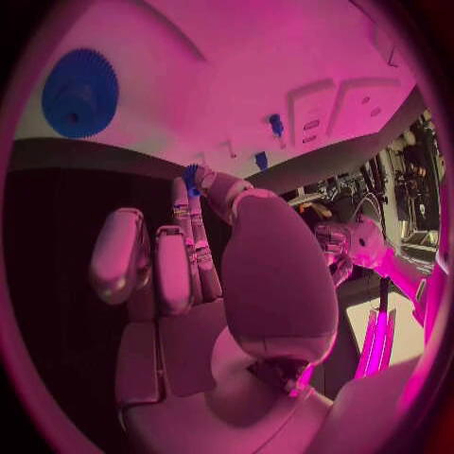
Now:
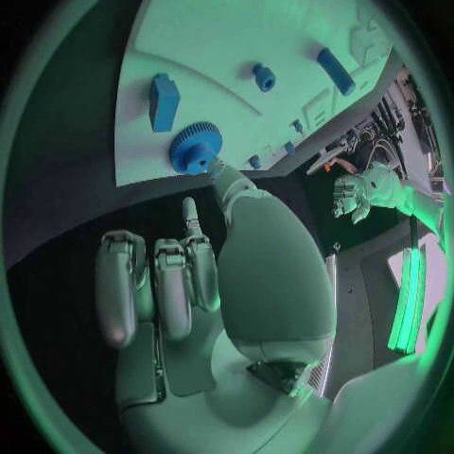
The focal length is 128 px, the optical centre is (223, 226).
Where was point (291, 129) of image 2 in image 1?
[267, 129]
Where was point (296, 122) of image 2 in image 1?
[275, 118]
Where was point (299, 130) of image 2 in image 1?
[278, 132]
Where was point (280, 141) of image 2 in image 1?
[249, 144]
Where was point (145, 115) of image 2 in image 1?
out of view
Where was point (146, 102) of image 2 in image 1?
out of view
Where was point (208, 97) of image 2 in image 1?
out of view
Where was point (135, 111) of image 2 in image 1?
out of view
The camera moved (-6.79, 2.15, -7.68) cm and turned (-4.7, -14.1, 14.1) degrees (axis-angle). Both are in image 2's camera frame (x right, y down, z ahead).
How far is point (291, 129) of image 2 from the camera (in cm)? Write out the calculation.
In image 1: (267, 129)
Lens distortion: too large to triangulate
Estimated depth ≈ 19.8 cm
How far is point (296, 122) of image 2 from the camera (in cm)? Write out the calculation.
In image 1: (275, 118)
Lens distortion: too large to triangulate
Estimated depth ≈ 17.4 cm
